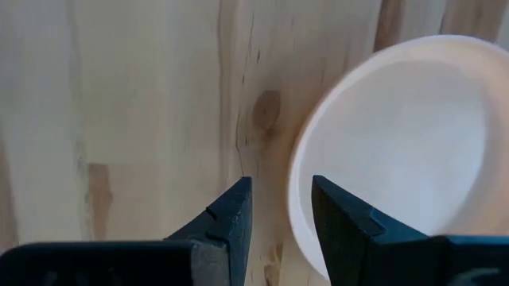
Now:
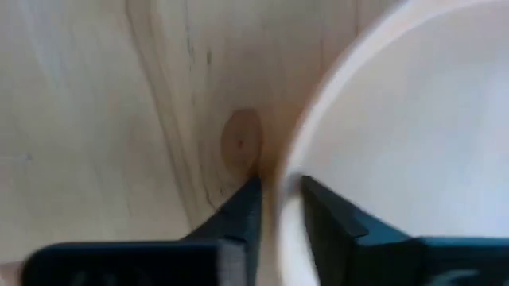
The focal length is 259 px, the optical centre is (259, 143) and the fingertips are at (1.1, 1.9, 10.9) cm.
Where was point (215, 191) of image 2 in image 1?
[242, 140]
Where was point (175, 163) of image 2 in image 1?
[222, 114]
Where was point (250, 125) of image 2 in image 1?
[273, 102]
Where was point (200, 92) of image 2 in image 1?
[248, 75]
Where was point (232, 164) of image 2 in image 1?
[257, 124]
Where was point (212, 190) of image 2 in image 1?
[240, 139]
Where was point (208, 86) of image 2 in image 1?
[254, 72]
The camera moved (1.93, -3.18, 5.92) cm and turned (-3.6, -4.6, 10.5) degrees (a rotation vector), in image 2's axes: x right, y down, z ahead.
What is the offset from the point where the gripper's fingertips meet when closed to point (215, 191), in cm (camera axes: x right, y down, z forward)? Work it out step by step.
In image 1: (242, 140)
Lens distortion: small
With the camera's turn undone = (242, 140) rotated by (3.6, 4.6, -10.5) degrees = (261, 125)
Parallax in y = 125 − 191 = -66 px
Pixels from centre = 125 − 143 = -18 px
Depth = (focal length × move down − pixels from centre × move ahead) / parallax = (259 × (-3.18) − (-18) × 5.92) / (-66) = (-823.62 − (-106.56)) / (-66) = -717.06 / (-66) = 10.9 cm
Right of the camera = (x − centre x) × depth / focal length = (215 − 259) × 10.9 / 259 = -1.9 cm
Down from the camera = (y − centre y) × depth / focal length = (191 − 143) × 10.9 / 259 = 2.0 cm
From the fingertips = (right, down, depth) − fingertips = (-1.9, 2.0, 10.9) − (1.1, 1.9, 10.9) = (-3.0, 0.1, 0.0) cm
Between the fingers? maybe
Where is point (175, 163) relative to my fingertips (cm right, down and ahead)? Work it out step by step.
In image 1: (222, 114)
Lens distortion: small
With the camera's turn undone = (222, 114) rotated by (3.6, 4.6, -10.5) degrees = (237, 103)
Parallax in x = 237 − 175 = 62 px
Pixels from centre = 237 − 259 = -22 px
Depth = (focal length × move right − pixels from centre × move ahead) / parallax = (259 × 1.93 − (-22) × 5.92) / 62 = (499.87 − (-130.24)) / 62 = 630.11 / 62 = 10.2 cm
Right of the camera = (x − centre x) × depth / focal length = (175 − 259) × 10.2 / 259 = -3.3 cm
Down from the camera = (y − centre y) × depth / focal length = (163 − 143) × 10.2 / 259 = 0.8 cm
From the fingertips = (right, down, depth) − fingertips = (-3.3, 0.8, 10.2) − (1.1, 1.9, 10.9) = (-4.4, -1.1, -0.7) cm
Between the fingers? maybe
